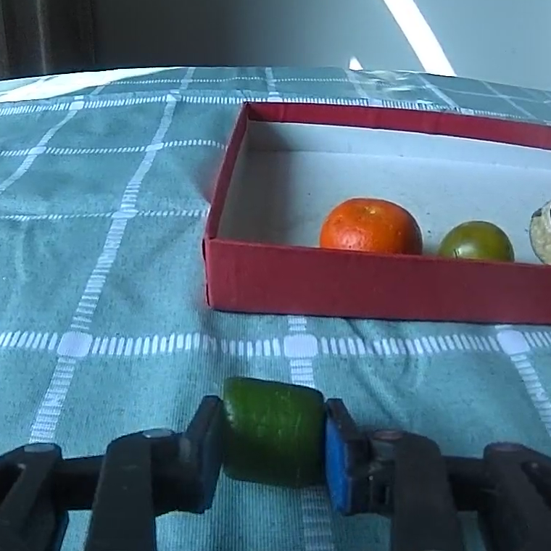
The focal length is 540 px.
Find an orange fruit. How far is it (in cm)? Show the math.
Position in the image: (365, 225)
Endpoints: (323, 221), (419, 229)
Apparent size = sqrt((419 - 323)**2 + (229 - 221)**2) = 96 px
True size ~ 4.1 cm
Distance = focal length * true size / apparent size = 540 * 4.1 / 96 = 23.1 cm
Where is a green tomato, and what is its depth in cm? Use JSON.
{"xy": [478, 238], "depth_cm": 22.0}
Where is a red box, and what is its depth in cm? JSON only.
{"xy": [293, 159], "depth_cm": 35.4}
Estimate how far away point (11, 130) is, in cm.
41.4
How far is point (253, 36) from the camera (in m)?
1.12
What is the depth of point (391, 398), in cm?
18.7
